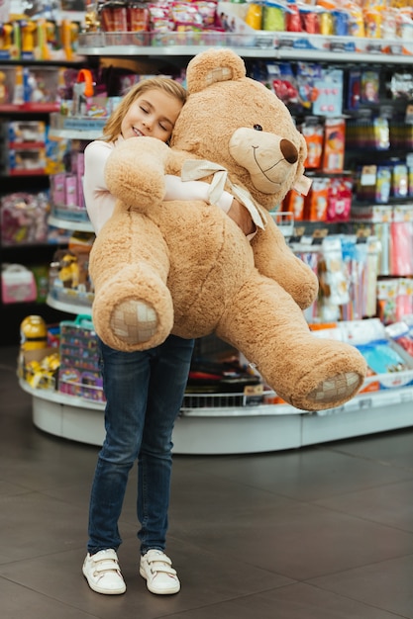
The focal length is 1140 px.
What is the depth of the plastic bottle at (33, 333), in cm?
534.8
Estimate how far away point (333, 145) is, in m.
5.074
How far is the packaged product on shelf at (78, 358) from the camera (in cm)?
486.7
